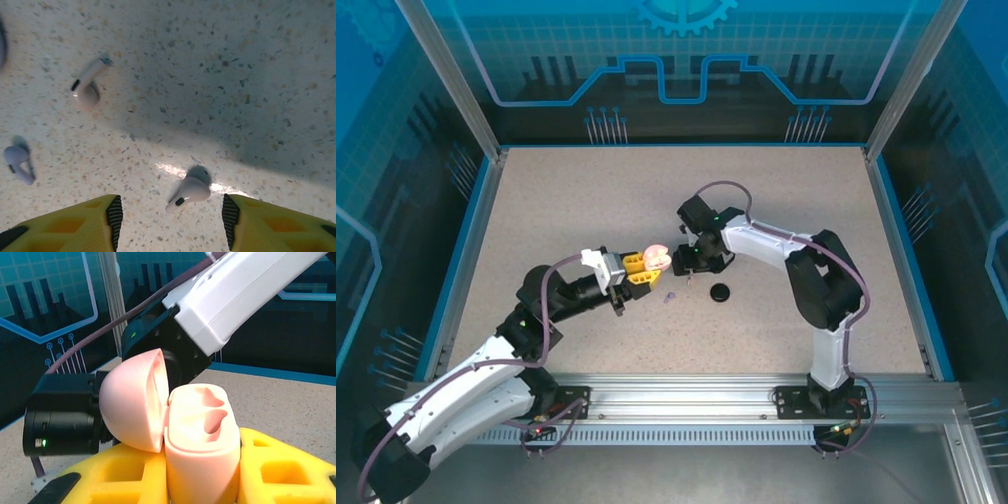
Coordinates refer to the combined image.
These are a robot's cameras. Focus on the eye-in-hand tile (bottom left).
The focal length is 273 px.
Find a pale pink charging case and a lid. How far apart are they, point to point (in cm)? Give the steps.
Pale pink charging case: at (203, 443), depth ≈ 6.5 cm
Lid: at (134, 399), depth ≈ 6.5 cm
Difference across the image ≈ 2.0 cm
Depth difference = 6.5 − 6.5 = 0.0 cm
Straight-line distance = √(difference across the image² + depth difference²) = √(2.0² + 0.0²) = 2.0 cm
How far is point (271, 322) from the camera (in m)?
0.740
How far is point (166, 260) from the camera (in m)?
0.795
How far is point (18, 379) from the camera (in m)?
0.653
